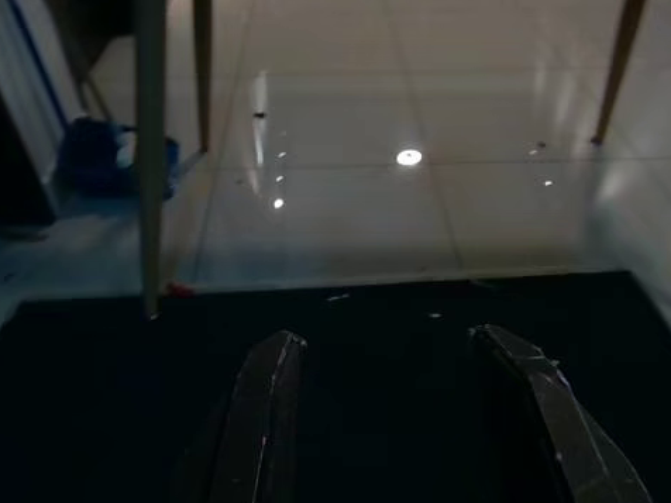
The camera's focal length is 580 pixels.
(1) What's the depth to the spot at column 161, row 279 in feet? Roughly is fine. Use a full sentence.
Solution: The camera sees the spot at column 161, row 279 at a depth of 4 ft.
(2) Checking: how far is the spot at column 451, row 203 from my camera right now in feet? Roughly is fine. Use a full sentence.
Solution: The depth of the spot at column 451, row 203 is 5 ft.
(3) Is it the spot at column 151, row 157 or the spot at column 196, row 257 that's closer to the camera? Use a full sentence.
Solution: When the spot at column 151, row 157 and the spot at column 196, row 257 are compared by distance to the camera, the closer is the spot at column 151, row 157.
